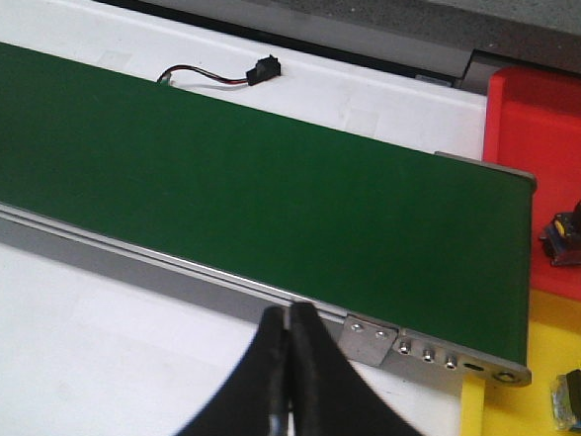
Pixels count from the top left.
Advance the TCP 8 centimetres along its approach direction: would it remain short of the yellow tray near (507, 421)?
A. Yes B. No
Answer:
A.
Sideways move to line up with the yellow tray, please.
A. left by 14.8 centimetres B. right by 14.8 centimetres
Answer:
B.
Vertical offset of the yellow tray w.r.t. gripper axis, tool frame.
A. down by 18.3 centimetres B. up by 18.3 centimetres
Answer:
A.
